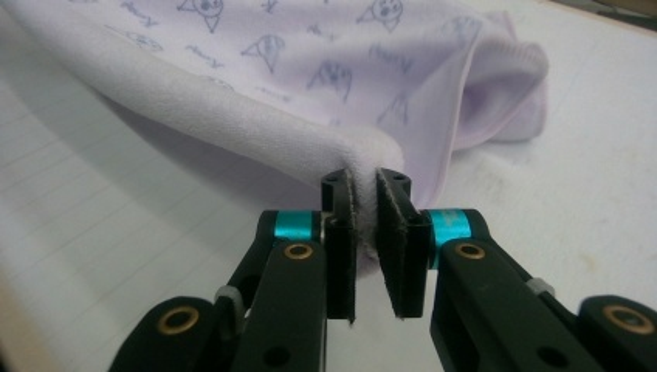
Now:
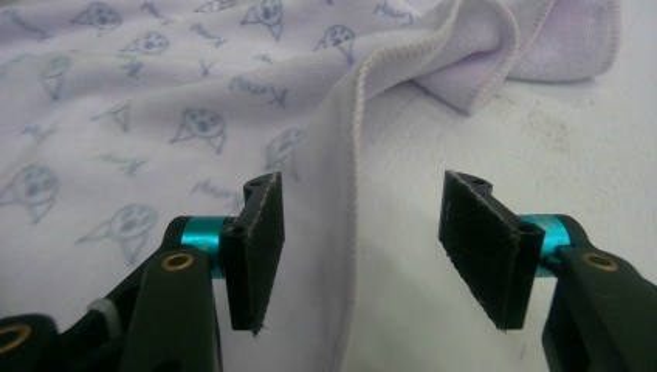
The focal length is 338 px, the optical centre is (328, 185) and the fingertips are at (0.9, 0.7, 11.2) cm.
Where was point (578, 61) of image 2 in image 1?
[516, 125]
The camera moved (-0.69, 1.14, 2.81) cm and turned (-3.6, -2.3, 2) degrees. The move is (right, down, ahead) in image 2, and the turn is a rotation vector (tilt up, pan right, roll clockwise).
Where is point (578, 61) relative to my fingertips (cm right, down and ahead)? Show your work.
In image 1: (516, 125)
Lens distortion: small
Corrected for the turn = (516, 125) rotated by (3.6, 2.3, -2) degrees = (534, 94)
Disparity in x = 534 - 578 = -44 px
Pixels from centre = 534 - 328 = 206 px
Depth = (focal length * move right - pixels from centre * move ahead) / disparity = (338 * (-0.69) - 206 * 2.81) / (-44) = (-233.22 - 578.86) / (-44) = -812.08 / (-44) = 18.5 cm
Right of the camera ≈ 13.9 cm
Down from the camera ≈ -6.9 cm
Offset = (right, down, depth) - fingertips = (13.9, -6.9, 18.5) - (0.9, 0.7, 11.2) = (13.0, -7.6, 7.3) cm
Between the fingers? no
